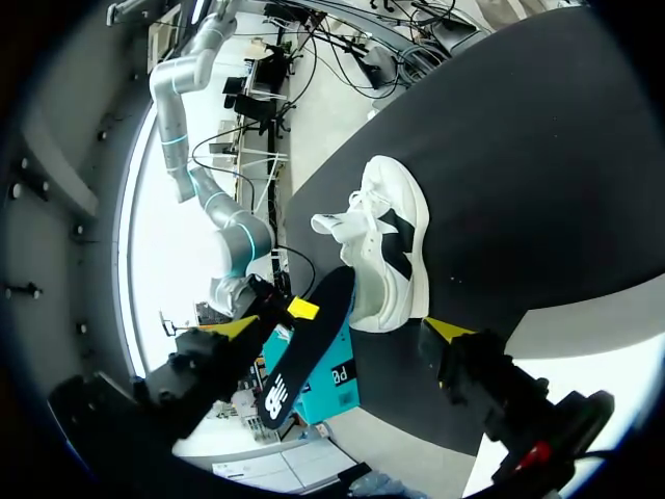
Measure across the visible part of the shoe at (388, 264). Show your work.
Actual size: about 20.1 cm
Edges: (359, 190), (409, 317)
Apparent size = sqrt((409 - 359)^2 + (317 - 190)^2) = 136 px
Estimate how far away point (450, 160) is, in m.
0.281
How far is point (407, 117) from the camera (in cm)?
34.0
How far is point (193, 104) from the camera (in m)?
2.884
